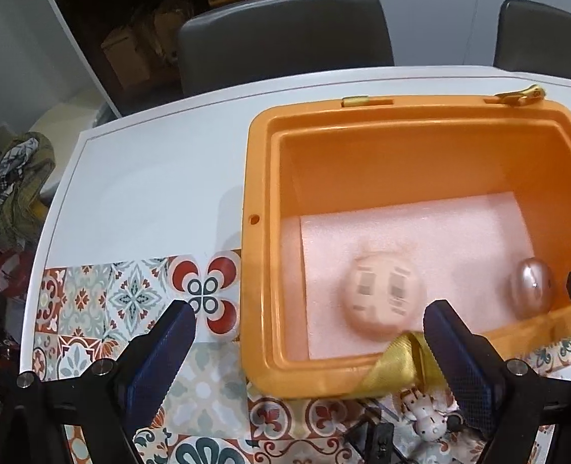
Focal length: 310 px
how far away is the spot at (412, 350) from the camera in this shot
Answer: 4.9 in
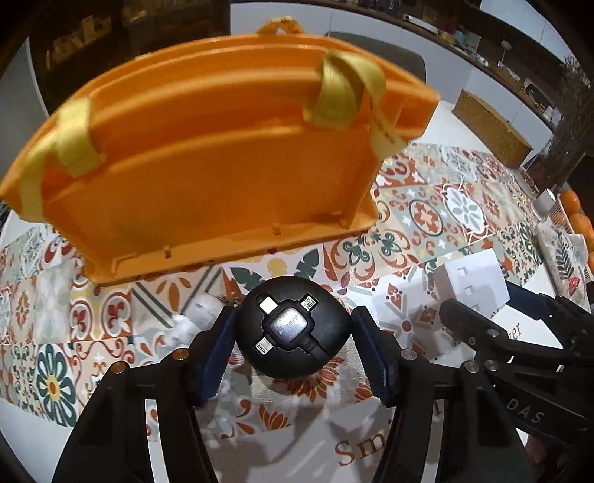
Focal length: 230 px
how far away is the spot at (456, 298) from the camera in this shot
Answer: 4.7 in
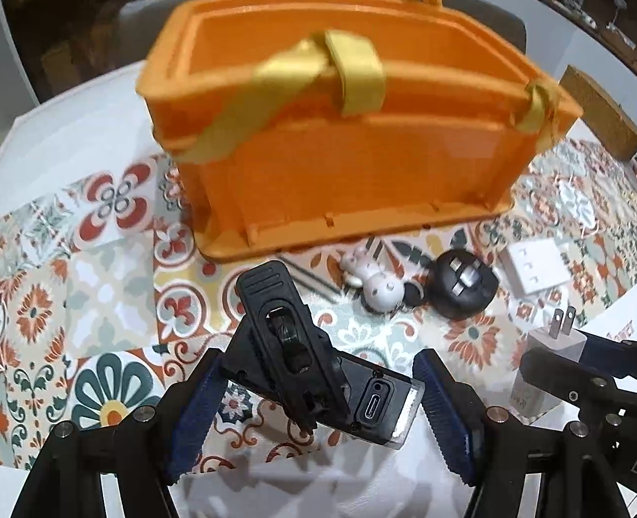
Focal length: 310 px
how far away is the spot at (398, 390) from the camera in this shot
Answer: 3.7 in
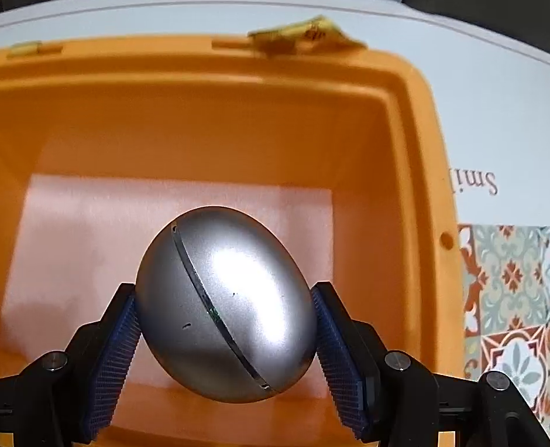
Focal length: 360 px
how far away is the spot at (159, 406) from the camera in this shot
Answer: 8.5 in
